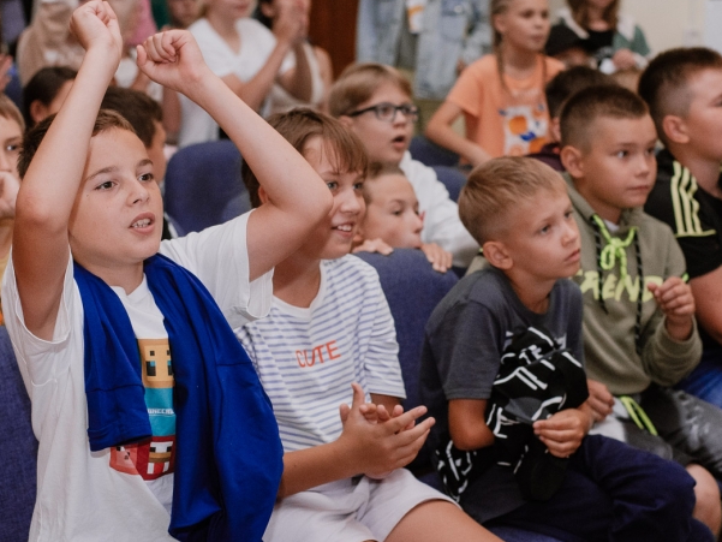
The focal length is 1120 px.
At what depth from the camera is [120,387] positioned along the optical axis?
139 centimetres

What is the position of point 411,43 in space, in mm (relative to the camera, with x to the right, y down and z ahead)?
(229, -1027, 5075)

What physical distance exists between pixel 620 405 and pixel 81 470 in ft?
3.78

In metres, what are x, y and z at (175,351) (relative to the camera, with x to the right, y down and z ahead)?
(-0.24, 0.11, 1.47)

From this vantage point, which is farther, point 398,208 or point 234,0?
point 234,0

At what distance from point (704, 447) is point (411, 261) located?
0.70m

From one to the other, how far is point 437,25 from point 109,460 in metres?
3.77

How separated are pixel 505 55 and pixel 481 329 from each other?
2.24m

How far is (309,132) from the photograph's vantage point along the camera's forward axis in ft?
6.16

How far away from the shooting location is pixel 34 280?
4.35ft

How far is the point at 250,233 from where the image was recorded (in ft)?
5.12

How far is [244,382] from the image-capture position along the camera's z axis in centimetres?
152

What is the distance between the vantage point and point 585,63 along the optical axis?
173 inches

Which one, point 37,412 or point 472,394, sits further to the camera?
point 472,394

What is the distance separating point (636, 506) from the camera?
1845 mm

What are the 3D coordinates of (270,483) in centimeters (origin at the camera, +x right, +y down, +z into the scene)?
(-12, 28, 149)

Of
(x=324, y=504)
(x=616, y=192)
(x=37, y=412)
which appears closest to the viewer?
(x=37, y=412)

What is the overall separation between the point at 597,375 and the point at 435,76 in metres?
2.85

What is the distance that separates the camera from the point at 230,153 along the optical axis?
3.28m

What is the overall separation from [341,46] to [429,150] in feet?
12.9

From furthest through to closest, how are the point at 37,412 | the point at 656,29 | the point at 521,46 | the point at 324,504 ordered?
the point at 656,29
the point at 521,46
the point at 324,504
the point at 37,412

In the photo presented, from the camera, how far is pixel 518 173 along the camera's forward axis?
6.72 ft

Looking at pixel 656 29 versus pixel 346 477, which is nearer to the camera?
pixel 346 477
